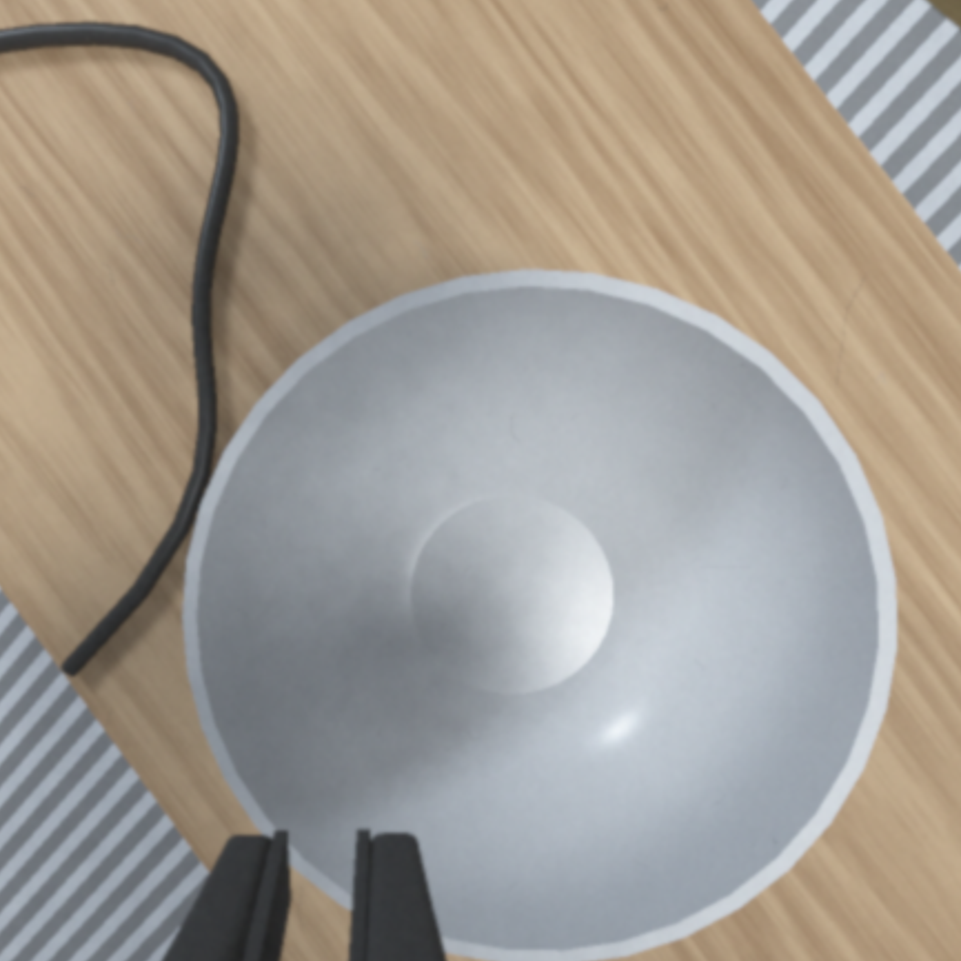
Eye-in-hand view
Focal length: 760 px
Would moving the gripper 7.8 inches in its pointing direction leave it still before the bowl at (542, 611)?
No.
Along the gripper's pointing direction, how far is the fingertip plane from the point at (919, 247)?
0.106 meters.
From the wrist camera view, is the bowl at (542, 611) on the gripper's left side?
No.
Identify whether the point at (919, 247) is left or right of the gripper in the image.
Right.
